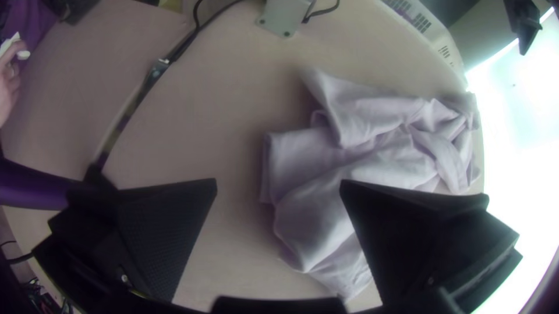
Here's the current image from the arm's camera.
* **which nearer the spot at pixel 121,56 or the shirt at 326,191:** The shirt at 326,191
* **distance between the shirt at 326,191 and the spot at pixel 121,56:** 28.9 cm
* **depth of the spot at pixel 360,79:** 27.1 cm
* **the spot at pixel 391,209 distance from viewpoint:** 6.0 cm
